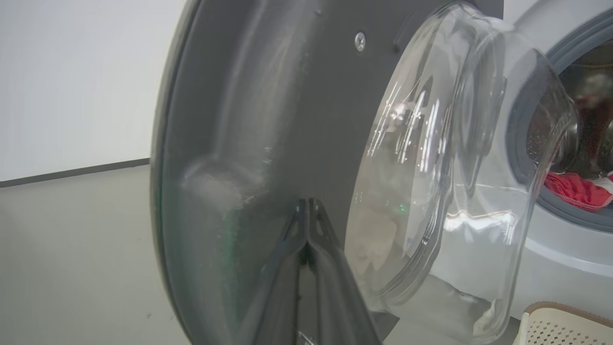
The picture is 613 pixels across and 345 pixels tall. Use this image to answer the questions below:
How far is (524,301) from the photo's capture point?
0.486 m

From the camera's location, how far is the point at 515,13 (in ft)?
1.010

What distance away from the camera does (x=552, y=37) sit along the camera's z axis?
30.5 centimetres

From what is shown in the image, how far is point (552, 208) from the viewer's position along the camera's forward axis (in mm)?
396

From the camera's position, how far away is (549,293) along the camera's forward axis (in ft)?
1.463
